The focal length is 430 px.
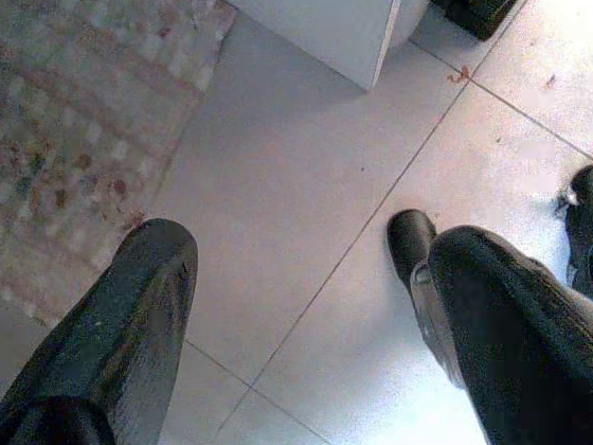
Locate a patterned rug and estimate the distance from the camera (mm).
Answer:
(61, 120), 671 mm

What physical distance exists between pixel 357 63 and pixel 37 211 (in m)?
0.560

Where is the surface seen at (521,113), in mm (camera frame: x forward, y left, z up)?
(583, -301, 146)

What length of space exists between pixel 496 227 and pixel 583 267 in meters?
0.113

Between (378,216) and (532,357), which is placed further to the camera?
(378,216)

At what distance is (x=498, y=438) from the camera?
0.253ft

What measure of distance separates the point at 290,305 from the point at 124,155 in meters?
0.346

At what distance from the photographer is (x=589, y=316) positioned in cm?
6.9

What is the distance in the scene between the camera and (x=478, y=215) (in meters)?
0.606

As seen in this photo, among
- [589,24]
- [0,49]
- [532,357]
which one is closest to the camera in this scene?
[532,357]

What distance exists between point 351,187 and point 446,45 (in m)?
0.227

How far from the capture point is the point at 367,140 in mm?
611

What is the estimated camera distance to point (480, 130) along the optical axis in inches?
23.29

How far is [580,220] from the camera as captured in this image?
1.847ft

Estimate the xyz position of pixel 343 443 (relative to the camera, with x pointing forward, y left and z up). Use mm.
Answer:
(676, -74, -347)

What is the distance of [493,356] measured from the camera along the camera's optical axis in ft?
0.253

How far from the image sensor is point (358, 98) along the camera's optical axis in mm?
603

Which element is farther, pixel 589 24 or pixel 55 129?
pixel 55 129
